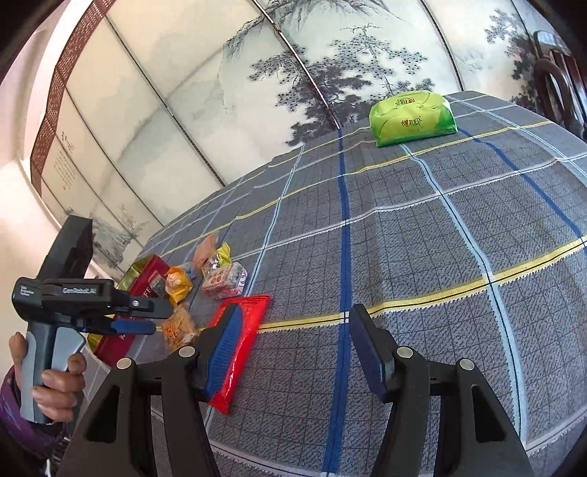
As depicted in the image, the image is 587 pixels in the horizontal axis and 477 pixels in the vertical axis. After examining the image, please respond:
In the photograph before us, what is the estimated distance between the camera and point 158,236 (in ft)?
2.490

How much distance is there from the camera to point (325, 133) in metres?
0.652

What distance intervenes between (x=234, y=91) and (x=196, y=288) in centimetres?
64.1

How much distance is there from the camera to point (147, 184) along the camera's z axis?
0.893m

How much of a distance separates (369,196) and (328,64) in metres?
0.550

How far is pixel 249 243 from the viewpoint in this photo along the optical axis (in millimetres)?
302

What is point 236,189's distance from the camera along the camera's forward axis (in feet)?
1.881

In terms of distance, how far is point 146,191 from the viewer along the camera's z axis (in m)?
0.925

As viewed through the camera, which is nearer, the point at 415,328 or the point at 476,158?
the point at 415,328

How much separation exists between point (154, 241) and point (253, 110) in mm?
598

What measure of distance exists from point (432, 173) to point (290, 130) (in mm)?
577

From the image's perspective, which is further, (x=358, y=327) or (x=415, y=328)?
(x=415, y=328)

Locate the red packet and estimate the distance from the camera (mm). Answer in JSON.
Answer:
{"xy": [249, 319], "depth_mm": 178}

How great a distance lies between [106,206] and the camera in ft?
3.686

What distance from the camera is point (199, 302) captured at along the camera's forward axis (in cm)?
26.1

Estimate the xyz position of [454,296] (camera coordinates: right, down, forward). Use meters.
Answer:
(0.100, 0.030, 0.113)

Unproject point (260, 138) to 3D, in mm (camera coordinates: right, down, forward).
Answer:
(-116, -377, 700)

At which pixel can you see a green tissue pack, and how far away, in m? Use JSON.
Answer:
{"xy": [410, 117], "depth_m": 0.255}

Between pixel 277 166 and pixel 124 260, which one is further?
pixel 124 260
